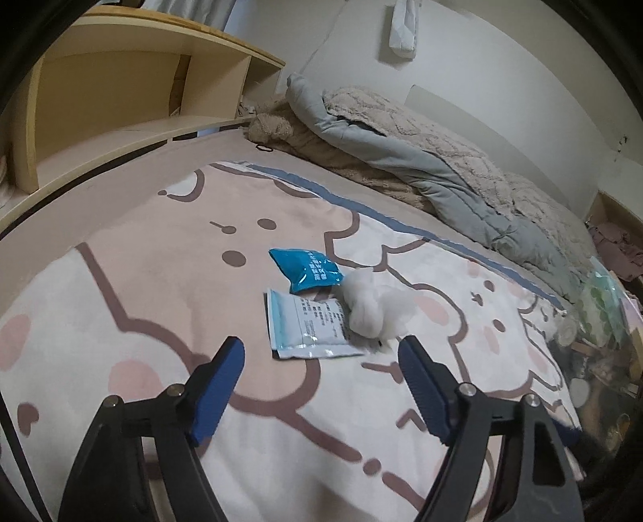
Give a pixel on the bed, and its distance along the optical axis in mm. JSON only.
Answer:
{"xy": [120, 282], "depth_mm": 145}

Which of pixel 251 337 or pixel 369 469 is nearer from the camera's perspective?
pixel 369 469

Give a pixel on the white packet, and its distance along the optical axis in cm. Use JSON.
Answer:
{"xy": [309, 327], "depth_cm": 20.0}

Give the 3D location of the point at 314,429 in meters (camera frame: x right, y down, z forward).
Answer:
(-0.003, 0.100, 0.139)

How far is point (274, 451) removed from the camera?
11.7 centimetres

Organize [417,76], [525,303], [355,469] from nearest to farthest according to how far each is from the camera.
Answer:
[355,469], [525,303], [417,76]

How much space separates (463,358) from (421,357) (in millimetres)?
187

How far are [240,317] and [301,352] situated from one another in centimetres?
5.5

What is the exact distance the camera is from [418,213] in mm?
591

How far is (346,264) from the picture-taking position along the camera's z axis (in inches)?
11.60

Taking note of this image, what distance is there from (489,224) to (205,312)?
74.3cm

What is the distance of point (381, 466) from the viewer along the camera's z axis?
0.411 ft

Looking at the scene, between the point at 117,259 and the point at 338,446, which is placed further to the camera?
the point at 117,259

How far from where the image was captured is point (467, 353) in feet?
0.77

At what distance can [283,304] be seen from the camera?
20.8 cm

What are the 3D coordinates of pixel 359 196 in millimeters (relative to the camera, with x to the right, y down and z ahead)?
(88, -173, 522)

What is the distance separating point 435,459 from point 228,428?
15.1 cm

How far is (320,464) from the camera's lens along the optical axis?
0.12 m

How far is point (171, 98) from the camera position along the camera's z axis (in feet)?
1.91
